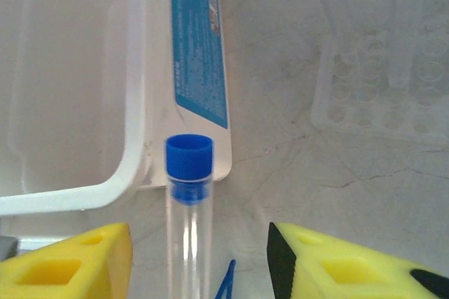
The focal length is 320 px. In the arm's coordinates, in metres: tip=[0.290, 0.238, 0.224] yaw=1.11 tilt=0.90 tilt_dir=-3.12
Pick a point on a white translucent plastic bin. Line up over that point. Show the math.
White translucent plastic bin: pixel (45, 86)
Going straight down, the gripper lands at: (327, 225)
Gap right in the picture ≈ -0.276 m
Gap up in the picture ≈ 0.158 m
Picture right, in the arm's axes = (cos(yaw), sin(yaw)) = (cos(1.11), sin(1.11)) = (0.445, 0.896)
Picture up, in the arm's axes = (-sin(yaw), cos(yaw)) = (-0.896, 0.445)
Move = gap right × picture right + gap up × picture up = -0.276 × (0.445, 0.896) + 0.158 × (-0.896, 0.445) = (-0.264, -0.177) m
Goal = tip + move = (0.290, 0.238) + (-0.264, -0.177) = (0.026, 0.061) m
Distance to move = √((-0.264)² + (-0.177)²) = 0.318 m
Lined up to begin with (within 0.02 m)? 0.318 ≥ 0.02, so no
